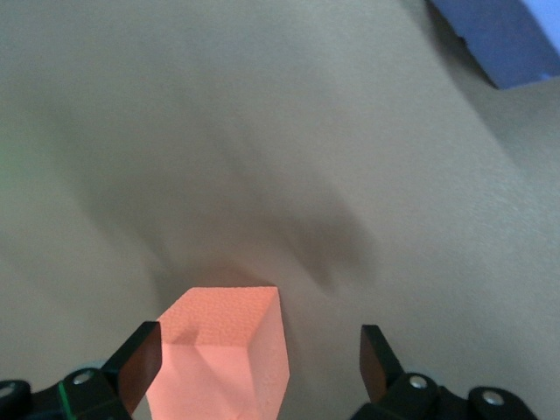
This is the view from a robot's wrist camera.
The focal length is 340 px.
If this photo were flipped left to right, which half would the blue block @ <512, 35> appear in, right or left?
left
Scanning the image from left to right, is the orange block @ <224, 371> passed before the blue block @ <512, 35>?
yes
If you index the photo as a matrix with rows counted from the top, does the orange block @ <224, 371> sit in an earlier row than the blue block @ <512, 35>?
no
